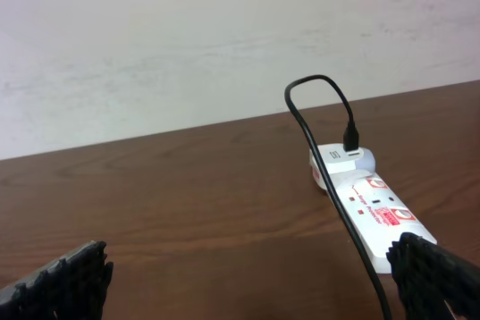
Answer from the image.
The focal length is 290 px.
Relative to the gripper, how far over to the left or right is the small white adapter at (382,217)? (in cm) Use a full sentence. The left/right gap between the gripper fingers and the small white adapter at (382,217) measures 14.1cm right.
